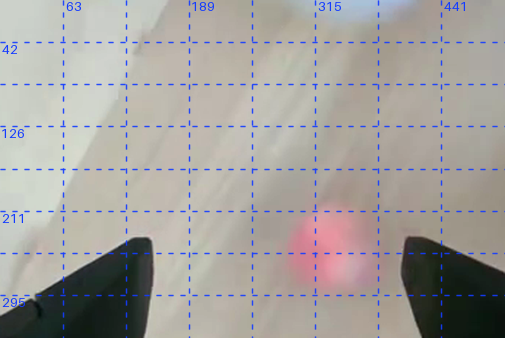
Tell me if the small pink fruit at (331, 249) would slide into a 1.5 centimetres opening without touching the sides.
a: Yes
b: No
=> b: No
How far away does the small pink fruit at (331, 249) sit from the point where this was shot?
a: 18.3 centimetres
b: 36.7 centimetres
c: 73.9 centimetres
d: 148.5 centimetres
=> a: 18.3 centimetres
